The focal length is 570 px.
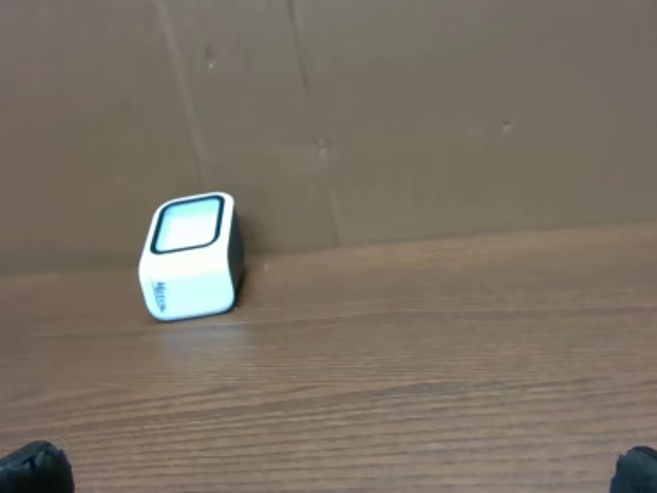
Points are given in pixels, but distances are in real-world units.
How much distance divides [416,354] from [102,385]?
0.269 meters

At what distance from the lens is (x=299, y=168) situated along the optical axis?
0.643 m

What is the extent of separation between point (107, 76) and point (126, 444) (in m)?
0.427

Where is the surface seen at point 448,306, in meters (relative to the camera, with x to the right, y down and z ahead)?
(0.106, 0.053, 0.497)

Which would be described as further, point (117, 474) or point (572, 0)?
point (572, 0)

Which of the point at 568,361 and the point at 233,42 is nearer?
the point at 568,361

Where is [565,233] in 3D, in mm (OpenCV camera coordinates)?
(248, -14, 585)

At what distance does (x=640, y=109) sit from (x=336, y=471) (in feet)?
1.449

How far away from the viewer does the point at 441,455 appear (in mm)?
340

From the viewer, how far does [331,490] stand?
1.086 feet

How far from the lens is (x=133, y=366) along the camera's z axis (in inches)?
19.99

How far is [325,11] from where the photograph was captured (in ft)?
1.854

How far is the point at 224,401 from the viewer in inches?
17.01

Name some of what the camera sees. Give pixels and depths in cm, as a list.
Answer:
- brown cardboard wall (493, 95): 56.1 cm
- scanner (193, 254): 55.8 cm

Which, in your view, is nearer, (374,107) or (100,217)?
(374,107)

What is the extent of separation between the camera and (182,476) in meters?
0.366

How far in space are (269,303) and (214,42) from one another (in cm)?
28.0

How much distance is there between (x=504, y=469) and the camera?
32.0 centimetres
